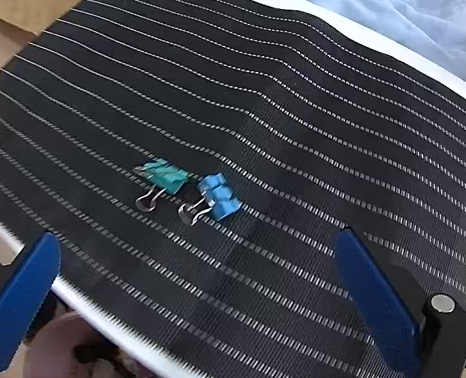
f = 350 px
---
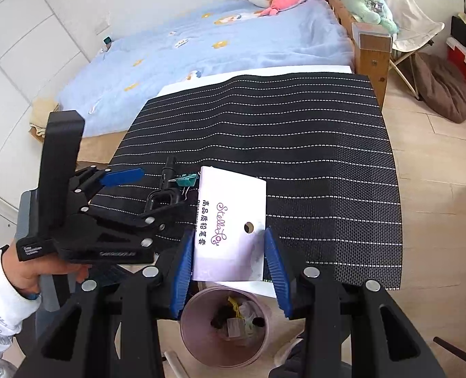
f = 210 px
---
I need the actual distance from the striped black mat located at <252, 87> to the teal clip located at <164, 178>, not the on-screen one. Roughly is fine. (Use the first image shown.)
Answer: About 101 mm.
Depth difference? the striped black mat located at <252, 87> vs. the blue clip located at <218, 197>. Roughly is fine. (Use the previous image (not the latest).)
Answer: About 47 mm.
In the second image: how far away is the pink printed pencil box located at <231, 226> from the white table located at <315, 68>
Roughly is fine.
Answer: About 308 mm.
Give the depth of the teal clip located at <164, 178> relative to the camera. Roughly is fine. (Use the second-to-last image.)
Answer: About 212 mm.
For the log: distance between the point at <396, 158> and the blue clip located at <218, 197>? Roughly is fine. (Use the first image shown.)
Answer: About 138 mm.
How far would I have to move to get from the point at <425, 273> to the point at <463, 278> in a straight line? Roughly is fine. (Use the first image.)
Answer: About 38 mm.
